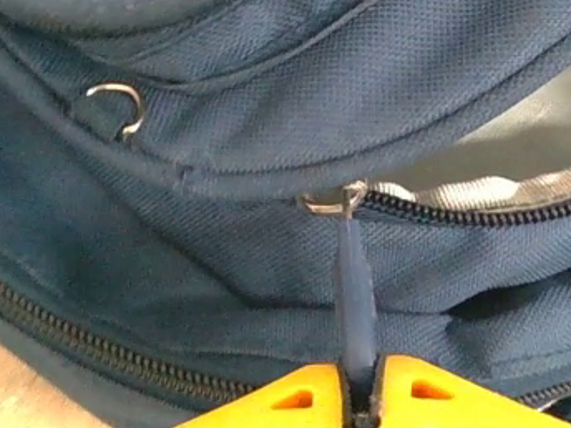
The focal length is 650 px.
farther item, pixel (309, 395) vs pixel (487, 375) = pixel (487, 375)
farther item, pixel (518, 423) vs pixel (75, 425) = pixel (75, 425)
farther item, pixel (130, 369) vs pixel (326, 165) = pixel (130, 369)
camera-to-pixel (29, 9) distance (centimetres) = 12.3
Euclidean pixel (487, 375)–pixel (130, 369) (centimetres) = 8.2
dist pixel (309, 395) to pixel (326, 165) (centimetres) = 5.5
